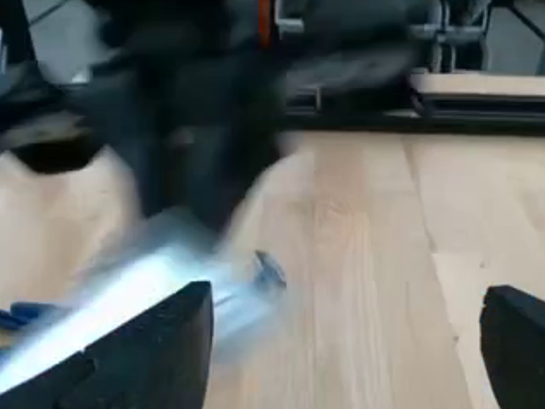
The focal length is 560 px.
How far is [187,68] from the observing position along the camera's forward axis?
0.197 metres

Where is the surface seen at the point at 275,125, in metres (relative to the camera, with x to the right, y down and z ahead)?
(0.001, -0.030, 0.209)

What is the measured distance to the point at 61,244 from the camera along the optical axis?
45.3 cm

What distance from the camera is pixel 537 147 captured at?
584mm

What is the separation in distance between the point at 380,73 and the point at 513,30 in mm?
3726

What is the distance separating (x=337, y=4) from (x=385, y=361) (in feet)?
0.793

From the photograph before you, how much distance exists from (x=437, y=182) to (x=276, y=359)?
0.264 m

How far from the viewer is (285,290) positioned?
0.406 m

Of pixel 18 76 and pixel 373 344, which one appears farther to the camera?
pixel 373 344

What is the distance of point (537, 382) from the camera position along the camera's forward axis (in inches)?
3.26

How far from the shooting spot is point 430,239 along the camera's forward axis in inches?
17.95

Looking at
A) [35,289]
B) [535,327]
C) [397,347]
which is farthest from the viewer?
[35,289]

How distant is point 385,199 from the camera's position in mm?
506

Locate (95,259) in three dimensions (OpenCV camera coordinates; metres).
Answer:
(-0.137, 0.043, 0.436)

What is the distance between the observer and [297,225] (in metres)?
0.474

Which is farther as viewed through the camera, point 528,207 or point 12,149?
point 528,207

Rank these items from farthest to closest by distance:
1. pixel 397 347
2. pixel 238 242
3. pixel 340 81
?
pixel 238 242 > pixel 397 347 > pixel 340 81

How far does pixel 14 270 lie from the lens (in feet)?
1.402

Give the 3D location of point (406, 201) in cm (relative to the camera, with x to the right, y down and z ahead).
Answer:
(12.2, -0.3, 50.3)

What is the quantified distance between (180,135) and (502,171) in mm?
436

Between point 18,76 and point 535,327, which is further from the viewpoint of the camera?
point 18,76

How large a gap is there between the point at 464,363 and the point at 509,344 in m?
0.281

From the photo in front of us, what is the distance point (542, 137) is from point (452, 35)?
1620 millimetres
